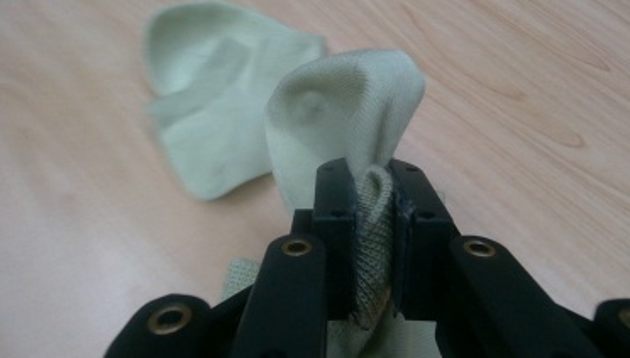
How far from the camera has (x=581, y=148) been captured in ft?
0.650

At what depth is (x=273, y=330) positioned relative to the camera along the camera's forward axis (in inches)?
2.11

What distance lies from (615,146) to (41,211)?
301 mm

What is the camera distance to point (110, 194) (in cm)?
18.2

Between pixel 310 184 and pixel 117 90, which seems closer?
pixel 310 184

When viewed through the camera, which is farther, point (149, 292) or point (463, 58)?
point (463, 58)

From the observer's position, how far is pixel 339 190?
8.8 cm

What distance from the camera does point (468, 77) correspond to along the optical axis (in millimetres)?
217

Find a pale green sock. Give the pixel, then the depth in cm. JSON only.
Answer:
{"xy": [344, 124], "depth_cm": 10.6}

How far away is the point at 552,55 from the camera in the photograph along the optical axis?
0.226 metres

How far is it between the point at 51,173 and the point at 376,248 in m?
0.176

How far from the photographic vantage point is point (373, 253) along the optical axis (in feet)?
0.287

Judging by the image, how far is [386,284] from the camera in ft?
0.286

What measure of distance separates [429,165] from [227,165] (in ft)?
0.337

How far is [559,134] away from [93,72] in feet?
0.875

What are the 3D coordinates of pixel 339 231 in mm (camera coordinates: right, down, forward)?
(5, 11, 77)

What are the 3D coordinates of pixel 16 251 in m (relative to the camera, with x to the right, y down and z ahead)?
(-0.133, 0.033, 0.169)

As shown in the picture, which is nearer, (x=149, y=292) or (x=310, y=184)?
(x=310, y=184)
